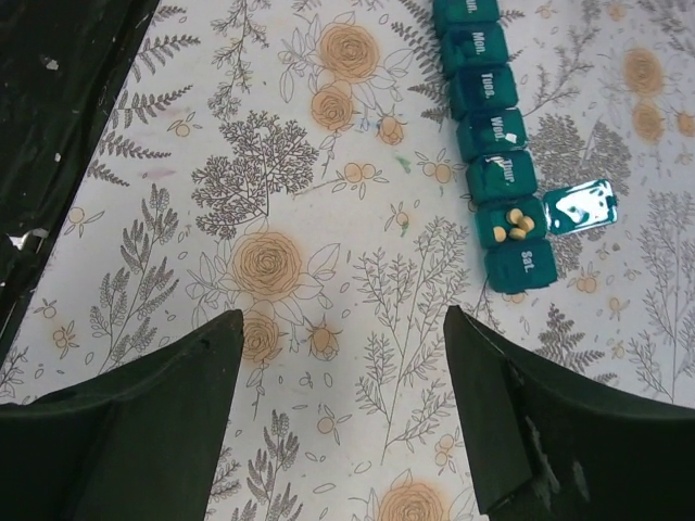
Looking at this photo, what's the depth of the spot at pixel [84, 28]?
~23.7 cm.

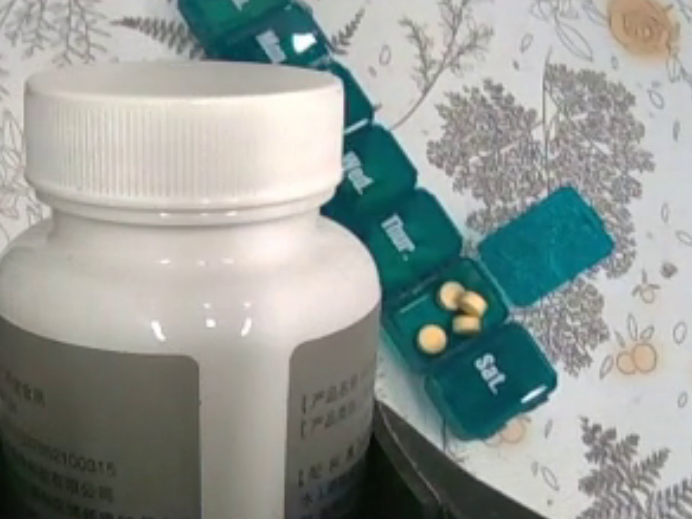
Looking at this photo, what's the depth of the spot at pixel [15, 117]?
~34.6 cm.

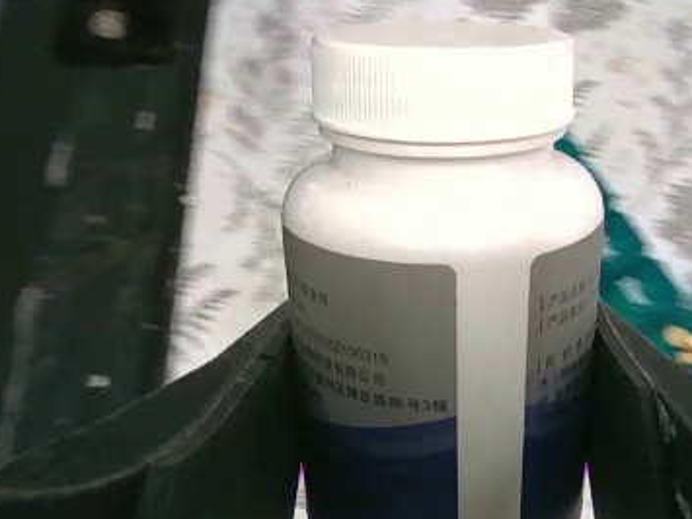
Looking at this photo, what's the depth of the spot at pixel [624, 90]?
~41.3 cm.

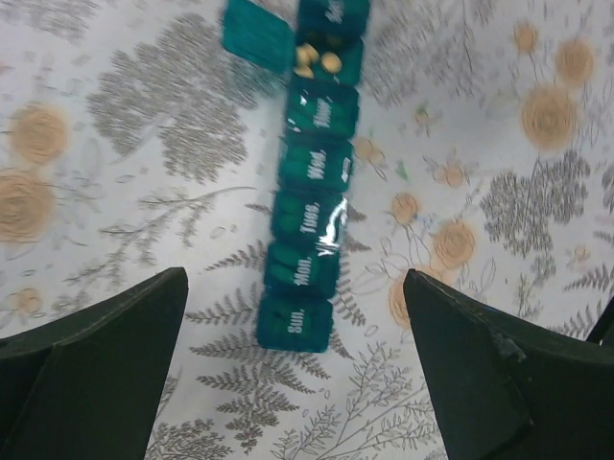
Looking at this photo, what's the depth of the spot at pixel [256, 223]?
~21.8 cm.

